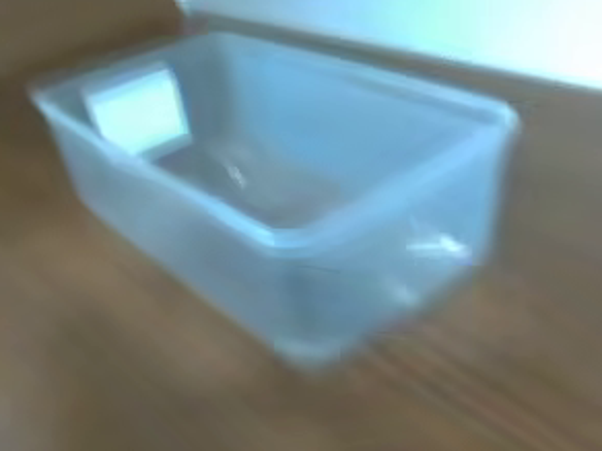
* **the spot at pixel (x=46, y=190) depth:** 61.8cm
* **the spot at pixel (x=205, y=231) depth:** 37.7cm
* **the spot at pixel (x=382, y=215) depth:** 33.9cm
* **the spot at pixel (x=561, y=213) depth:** 48.7cm
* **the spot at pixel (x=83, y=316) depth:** 44.5cm
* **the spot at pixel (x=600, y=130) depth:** 59.1cm
